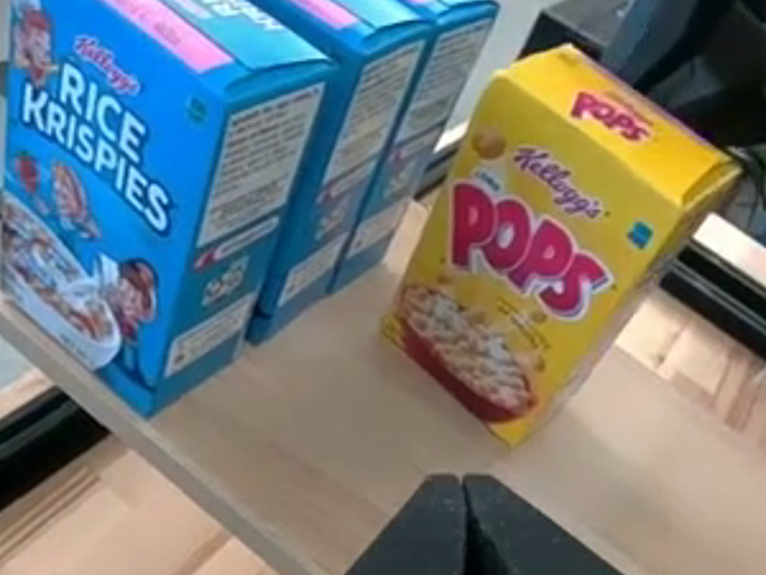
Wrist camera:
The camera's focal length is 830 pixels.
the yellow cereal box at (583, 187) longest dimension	12.0 cm
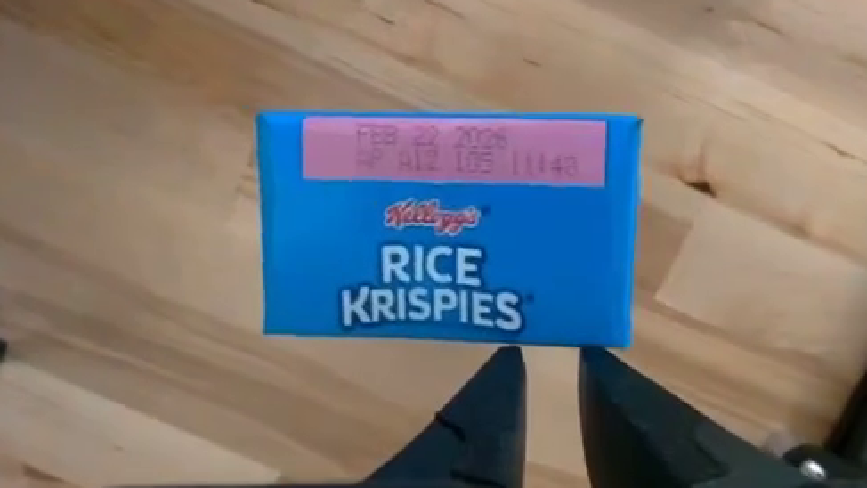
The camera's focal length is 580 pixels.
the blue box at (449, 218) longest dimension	6.5 cm
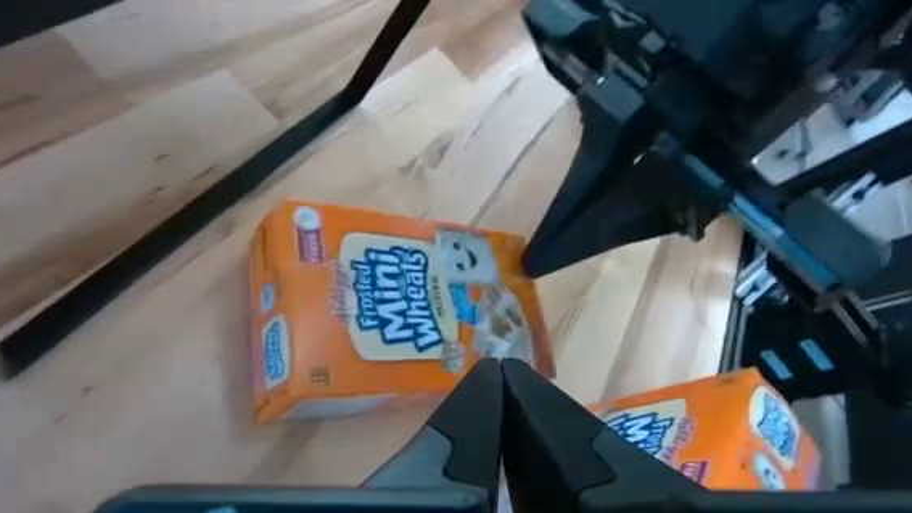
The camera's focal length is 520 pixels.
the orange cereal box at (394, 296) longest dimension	12.1 cm
